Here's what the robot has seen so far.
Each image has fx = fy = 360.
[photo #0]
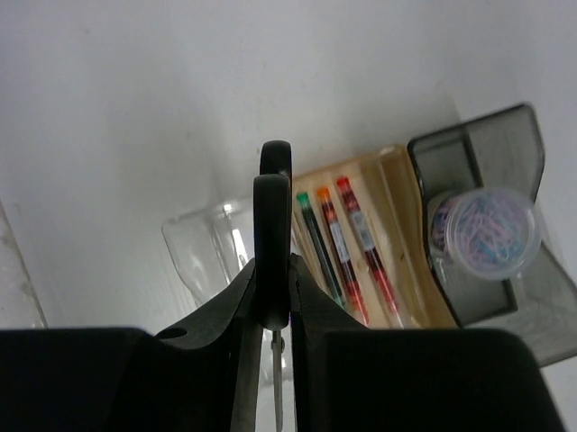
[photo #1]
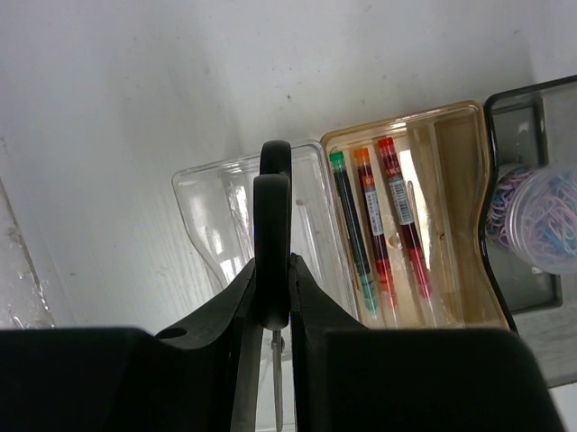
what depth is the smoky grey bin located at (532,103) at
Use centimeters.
22.6 centimetres.
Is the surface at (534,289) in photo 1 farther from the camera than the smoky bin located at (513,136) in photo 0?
Yes.
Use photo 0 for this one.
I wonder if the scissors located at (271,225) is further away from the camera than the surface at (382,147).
No.
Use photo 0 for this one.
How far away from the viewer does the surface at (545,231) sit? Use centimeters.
27.5 centimetres.
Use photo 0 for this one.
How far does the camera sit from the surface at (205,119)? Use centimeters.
27.8 centimetres.
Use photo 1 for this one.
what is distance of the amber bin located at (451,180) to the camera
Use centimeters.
22.4 centimetres.
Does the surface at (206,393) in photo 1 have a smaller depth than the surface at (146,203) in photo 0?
Yes.
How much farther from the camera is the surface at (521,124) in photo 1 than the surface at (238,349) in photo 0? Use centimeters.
15.4 centimetres.
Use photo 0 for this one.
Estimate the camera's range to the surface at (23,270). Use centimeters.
29.3 centimetres.
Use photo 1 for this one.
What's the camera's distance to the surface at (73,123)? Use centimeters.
24.4 centimetres.
